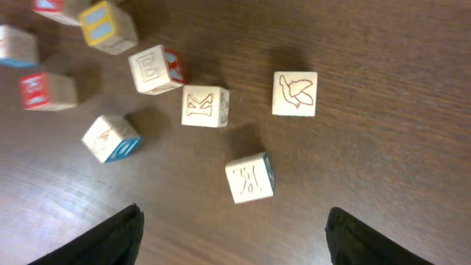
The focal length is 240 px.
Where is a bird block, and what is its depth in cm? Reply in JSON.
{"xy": [295, 84], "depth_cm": 16.6}
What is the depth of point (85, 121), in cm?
24.6
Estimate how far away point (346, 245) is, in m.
0.08
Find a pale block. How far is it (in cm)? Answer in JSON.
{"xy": [204, 107], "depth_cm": 18.2}
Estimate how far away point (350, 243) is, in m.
0.08
